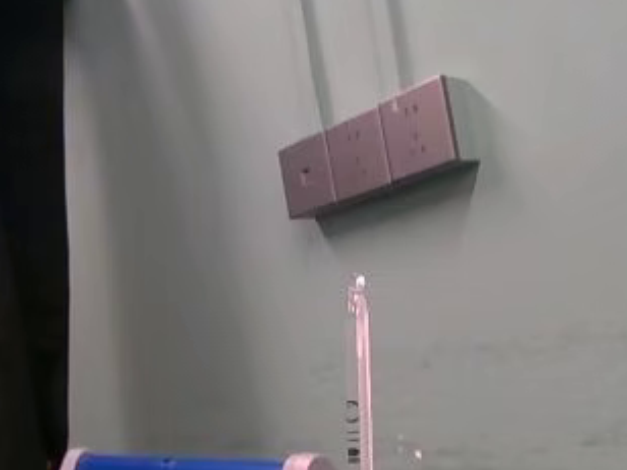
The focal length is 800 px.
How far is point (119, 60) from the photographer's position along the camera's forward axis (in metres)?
1.34

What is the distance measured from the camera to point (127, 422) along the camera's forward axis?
137.1cm

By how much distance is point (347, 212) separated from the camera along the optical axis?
947mm

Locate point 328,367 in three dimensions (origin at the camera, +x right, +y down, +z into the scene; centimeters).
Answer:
(1.9, 16.3, 98.0)

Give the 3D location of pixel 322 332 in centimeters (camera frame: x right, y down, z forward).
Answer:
(1.1, 12.1, 98.5)

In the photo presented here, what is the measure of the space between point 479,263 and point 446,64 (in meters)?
0.21

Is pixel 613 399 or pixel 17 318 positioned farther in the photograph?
pixel 17 318

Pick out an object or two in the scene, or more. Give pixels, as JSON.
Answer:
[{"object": "thermometer", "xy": [363, 456]}]

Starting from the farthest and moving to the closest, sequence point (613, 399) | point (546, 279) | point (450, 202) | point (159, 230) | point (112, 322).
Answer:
point (112, 322), point (159, 230), point (450, 202), point (546, 279), point (613, 399)

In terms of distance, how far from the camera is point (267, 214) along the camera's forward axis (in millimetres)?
1063

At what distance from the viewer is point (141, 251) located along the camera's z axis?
1315 millimetres

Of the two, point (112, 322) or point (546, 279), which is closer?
point (546, 279)

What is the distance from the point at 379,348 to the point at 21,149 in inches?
28.58

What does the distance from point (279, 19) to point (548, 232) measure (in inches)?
18.46

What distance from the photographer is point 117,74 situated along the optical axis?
4.437 ft

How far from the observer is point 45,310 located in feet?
4.16

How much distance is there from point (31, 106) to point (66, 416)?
0.51 m

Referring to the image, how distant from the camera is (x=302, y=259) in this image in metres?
1.01
